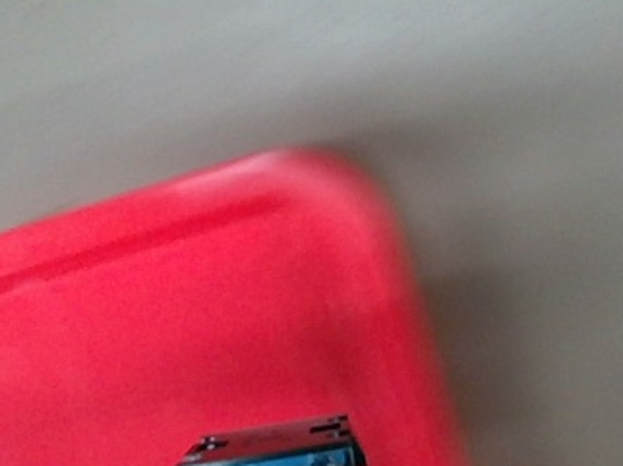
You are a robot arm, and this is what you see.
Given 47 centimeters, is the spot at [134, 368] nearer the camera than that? yes
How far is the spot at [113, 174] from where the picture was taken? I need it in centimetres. 27.3
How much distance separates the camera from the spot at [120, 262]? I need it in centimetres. 27.7
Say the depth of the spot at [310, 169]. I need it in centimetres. 25.9
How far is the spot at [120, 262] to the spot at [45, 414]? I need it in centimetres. 7.2
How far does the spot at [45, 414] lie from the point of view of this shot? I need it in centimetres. 29.5
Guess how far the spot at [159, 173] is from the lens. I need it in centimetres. 27.1
